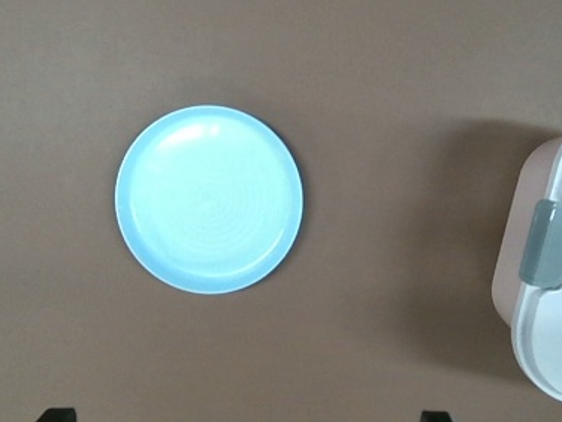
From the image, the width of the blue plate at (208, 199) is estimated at 7 inches.
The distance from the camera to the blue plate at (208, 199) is 23 inches.
